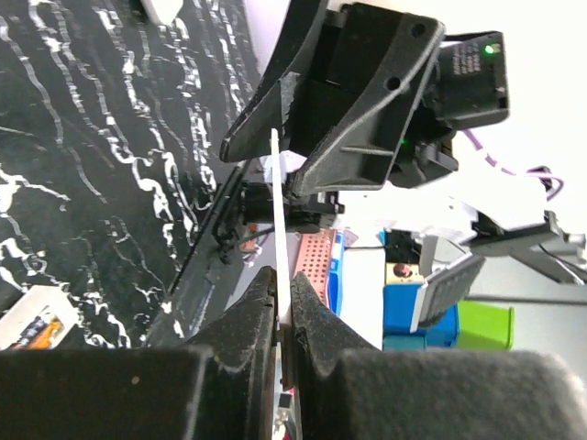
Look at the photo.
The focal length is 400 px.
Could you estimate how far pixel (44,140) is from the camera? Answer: 26.1 cm
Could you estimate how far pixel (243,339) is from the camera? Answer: 7.9 cm
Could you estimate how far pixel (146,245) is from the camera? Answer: 37.4 cm
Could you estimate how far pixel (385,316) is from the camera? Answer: 278.4 cm
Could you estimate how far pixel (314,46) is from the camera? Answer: 24.4 cm
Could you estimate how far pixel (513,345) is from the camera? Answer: 261.2 cm
